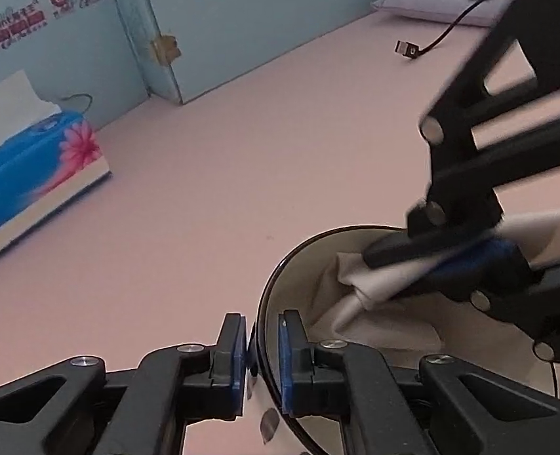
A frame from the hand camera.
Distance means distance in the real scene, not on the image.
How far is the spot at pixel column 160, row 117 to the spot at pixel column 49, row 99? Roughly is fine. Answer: 12 centimetres
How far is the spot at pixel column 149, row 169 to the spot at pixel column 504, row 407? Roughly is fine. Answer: 36 centimetres
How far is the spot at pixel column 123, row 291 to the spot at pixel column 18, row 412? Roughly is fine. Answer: 22 centimetres
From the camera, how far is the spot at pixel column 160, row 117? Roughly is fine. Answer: 47 centimetres
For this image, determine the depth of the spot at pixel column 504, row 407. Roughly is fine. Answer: 8 centimetres
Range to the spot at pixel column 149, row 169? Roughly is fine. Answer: 40 centimetres
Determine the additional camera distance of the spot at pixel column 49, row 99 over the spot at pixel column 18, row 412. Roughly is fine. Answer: 36 centimetres
